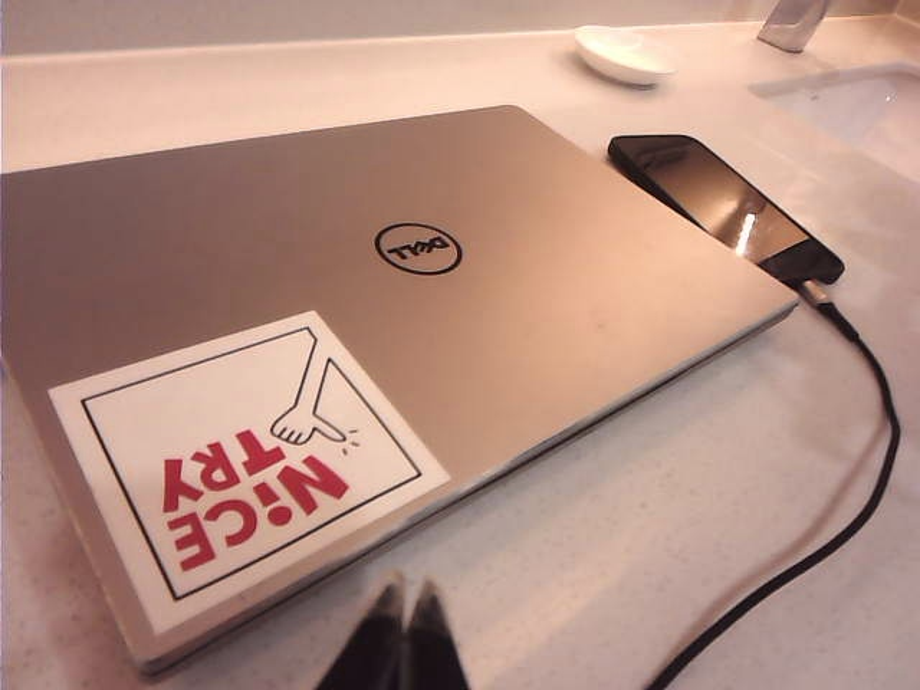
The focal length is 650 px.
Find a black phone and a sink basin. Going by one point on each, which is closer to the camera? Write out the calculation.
Black phone: pixel (726, 207), depth ≈ 41.7 cm
Sink basin: pixel (863, 95), depth ≈ 74.7 cm
Depths: 41.7 < 74.7
Answer: black phone
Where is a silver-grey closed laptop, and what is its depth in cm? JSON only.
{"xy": [360, 329], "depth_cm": 25.1}
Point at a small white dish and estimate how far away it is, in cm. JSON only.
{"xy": [627, 55], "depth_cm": 61.5}
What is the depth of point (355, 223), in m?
0.302
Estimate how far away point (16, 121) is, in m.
0.345
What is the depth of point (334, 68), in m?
0.478
